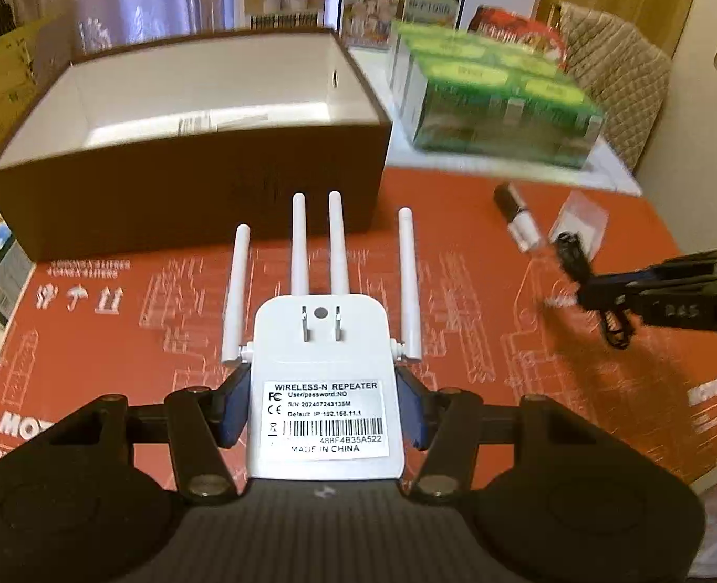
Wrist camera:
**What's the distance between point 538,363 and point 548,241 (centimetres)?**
Close to 15.8 cm.

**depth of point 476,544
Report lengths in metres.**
Its depth is about 0.048 m.

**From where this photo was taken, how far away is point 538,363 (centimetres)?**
Roughly 30.2 cm.

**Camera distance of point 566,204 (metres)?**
Point 566,204 sits about 0.413 m away.

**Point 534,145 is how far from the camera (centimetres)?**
It's about 45.0 cm away.

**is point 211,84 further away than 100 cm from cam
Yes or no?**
No.

